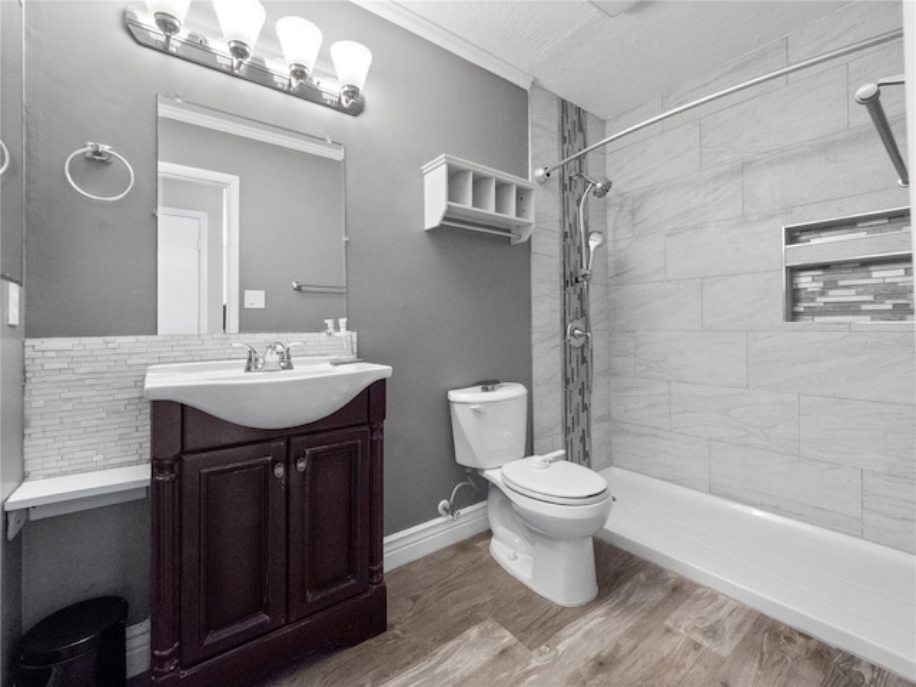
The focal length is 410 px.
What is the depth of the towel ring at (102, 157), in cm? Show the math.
Endpoints: (63, 173), (135, 173)
Physical size: about 20.8 cm
Size in the image = 135 - 63 = 72 px
Depth = focal length * physical size / size in the image = 410 * 20.8 / 72 = 118.4 cm
